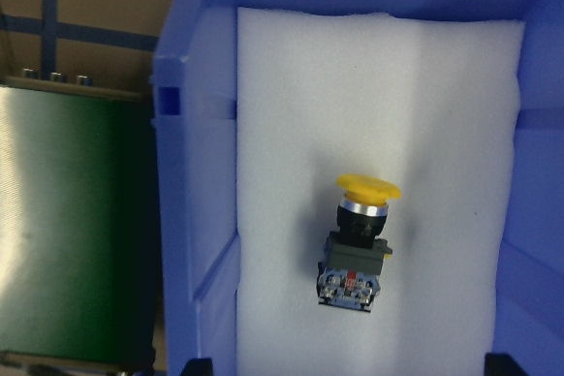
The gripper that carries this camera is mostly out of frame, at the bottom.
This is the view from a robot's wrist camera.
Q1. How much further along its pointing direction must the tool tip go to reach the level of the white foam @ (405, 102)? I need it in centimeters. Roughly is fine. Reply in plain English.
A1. Projected onto the approach axis, the distance from the fingertips to the white foam @ (405, 102) comes to 13 centimeters.

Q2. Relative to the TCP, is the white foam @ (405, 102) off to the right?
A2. Yes

